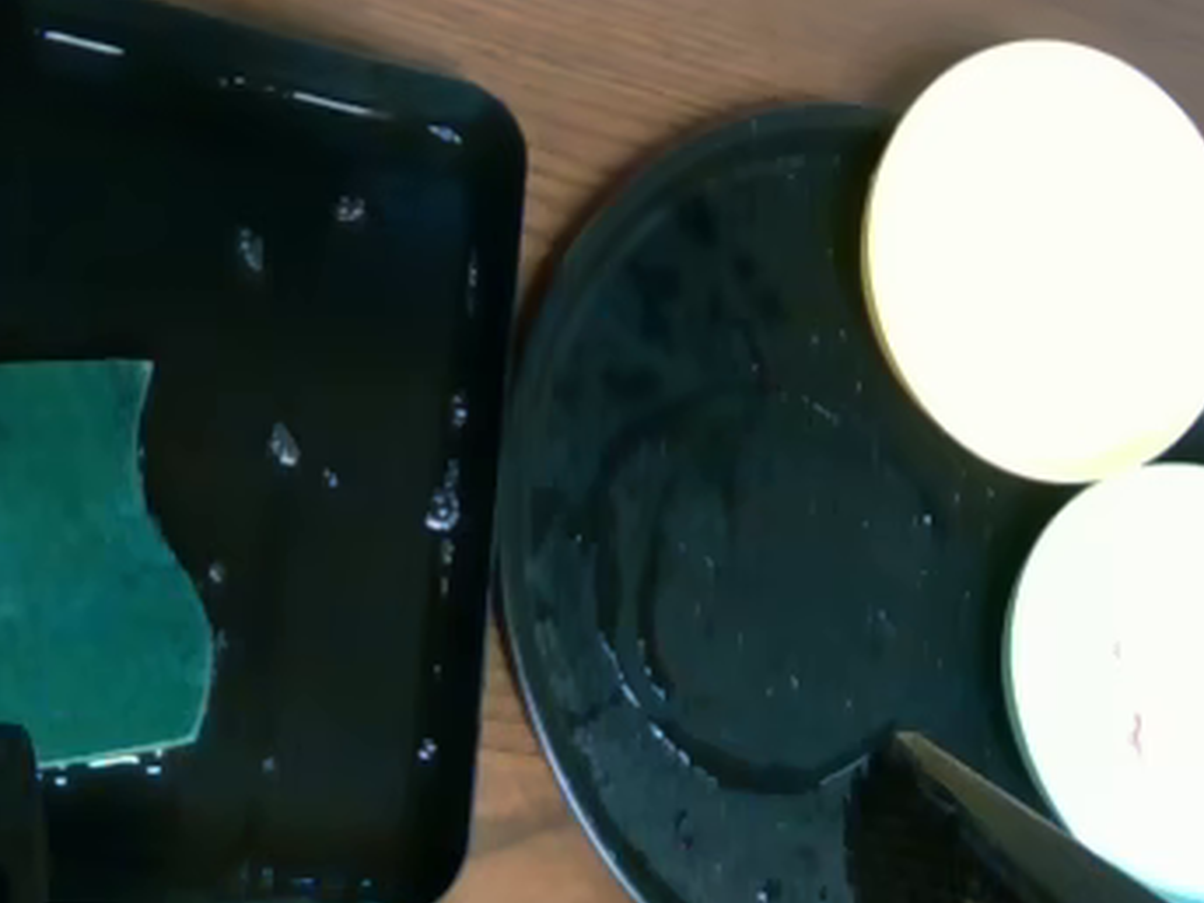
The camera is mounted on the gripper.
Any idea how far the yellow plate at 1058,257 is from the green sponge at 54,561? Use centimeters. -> 42.8 centimeters
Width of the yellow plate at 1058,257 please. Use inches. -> 7.2 inches
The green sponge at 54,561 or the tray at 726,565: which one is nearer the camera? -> the green sponge
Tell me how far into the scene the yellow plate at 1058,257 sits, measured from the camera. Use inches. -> 19.4 inches
